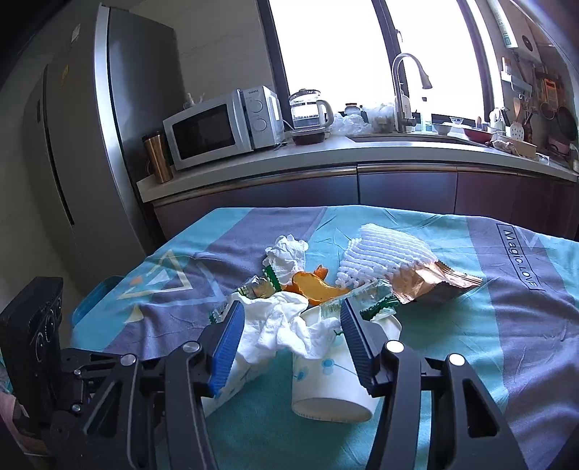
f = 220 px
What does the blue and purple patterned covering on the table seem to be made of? Fabric or a cloth-like material
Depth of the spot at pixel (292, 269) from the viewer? 0.235 m
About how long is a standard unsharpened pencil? A standard unsharpened pencil is about 19 centimetres long.
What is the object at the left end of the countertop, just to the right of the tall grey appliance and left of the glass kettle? It is a silver microwave, with a dark cylinder standing beside it.
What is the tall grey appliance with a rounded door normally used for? It is normally used for keeping food and drinks cold.
